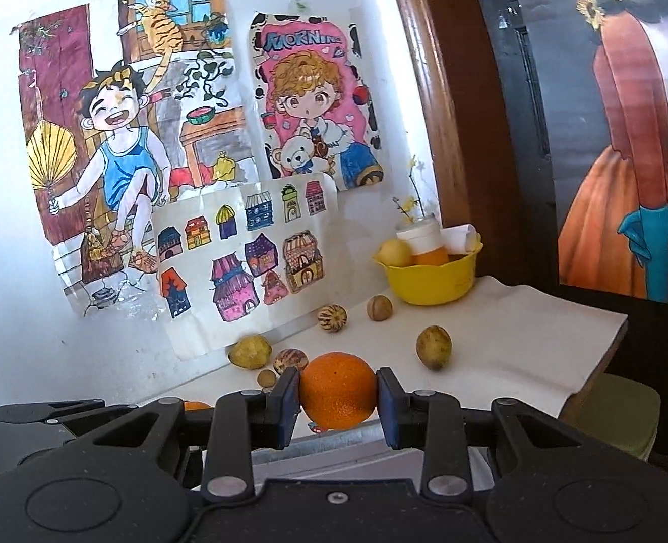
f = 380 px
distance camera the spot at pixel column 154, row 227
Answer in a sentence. The distance from the camera to the spot at pixel column 154, row 227 is 534 millimeters.
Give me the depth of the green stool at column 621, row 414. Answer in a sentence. The depth of the green stool at column 621, row 414 is 577 millimeters.
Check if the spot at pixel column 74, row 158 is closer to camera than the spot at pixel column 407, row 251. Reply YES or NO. YES
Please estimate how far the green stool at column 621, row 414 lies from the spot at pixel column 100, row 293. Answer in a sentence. The estimated distance from the spot at pixel column 100, row 293 to the green stool at column 621, row 414 is 1004 millimeters.
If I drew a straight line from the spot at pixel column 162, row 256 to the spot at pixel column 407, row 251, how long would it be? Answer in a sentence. The direct distance between the spot at pixel column 162, row 256 and the spot at pixel column 407, row 251 works out to 417 millimeters.
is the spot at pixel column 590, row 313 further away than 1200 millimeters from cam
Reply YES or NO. NO
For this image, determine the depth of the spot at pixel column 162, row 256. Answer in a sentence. From the lens, the spot at pixel column 162, row 256 is about 551 millimeters away.
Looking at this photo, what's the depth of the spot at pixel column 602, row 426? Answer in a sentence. As far as I can tell, the spot at pixel column 602, row 426 is 574 millimeters from the camera.
